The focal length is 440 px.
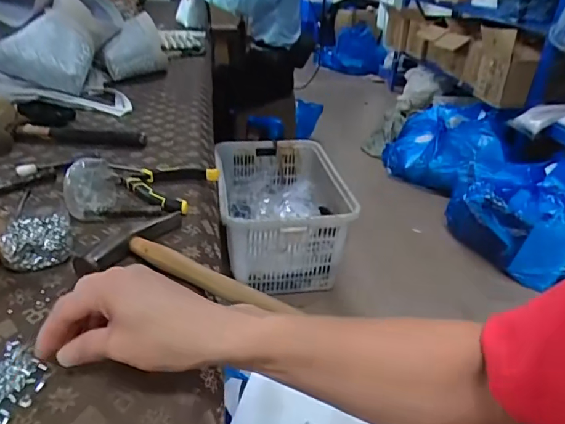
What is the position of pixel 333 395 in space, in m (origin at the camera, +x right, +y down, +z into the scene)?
(0.038, 0.137, 0.331)

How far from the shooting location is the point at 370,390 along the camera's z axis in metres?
0.32

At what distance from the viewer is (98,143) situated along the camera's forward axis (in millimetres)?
738

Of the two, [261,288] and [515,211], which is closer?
[261,288]

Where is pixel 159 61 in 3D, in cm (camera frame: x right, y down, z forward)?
(-30.9, -37.8, 111.0)

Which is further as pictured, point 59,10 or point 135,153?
point 59,10

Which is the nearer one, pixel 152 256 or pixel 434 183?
pixel 152 256

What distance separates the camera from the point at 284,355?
0.31 meters

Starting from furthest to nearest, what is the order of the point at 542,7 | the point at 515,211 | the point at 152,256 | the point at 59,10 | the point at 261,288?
the point at 542,7 > the point at 515,211 > the point at 261,288 > the point at 59,10 > the point at 152,256

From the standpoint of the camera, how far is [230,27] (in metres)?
2.69

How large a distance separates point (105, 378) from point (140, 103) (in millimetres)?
693

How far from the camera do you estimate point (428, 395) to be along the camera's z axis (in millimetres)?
319

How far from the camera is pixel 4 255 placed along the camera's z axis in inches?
17.52

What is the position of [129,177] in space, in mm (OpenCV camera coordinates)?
(-217, -49, 627)

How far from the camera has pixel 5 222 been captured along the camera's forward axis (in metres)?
0.49

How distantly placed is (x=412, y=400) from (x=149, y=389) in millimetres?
201

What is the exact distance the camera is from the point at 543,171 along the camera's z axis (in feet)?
6.11

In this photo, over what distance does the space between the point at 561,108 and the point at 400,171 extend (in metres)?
0.80

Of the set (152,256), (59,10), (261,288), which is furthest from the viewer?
(261,288)

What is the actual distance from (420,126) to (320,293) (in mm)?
1399

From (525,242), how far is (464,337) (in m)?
1.49

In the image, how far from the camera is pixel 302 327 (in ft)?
1.05

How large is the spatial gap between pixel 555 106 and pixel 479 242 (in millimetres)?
894
